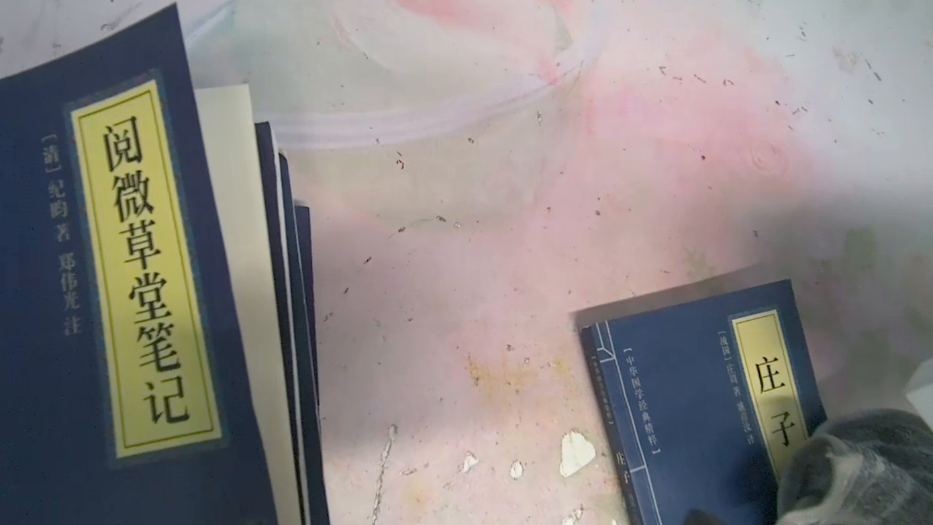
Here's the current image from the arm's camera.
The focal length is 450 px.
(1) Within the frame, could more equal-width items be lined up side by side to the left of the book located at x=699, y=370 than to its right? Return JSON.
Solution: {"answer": "yes"}
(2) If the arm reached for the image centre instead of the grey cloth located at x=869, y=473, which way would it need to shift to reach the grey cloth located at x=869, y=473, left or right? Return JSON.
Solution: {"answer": "right"}
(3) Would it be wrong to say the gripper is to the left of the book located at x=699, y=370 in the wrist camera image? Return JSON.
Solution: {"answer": "no"}
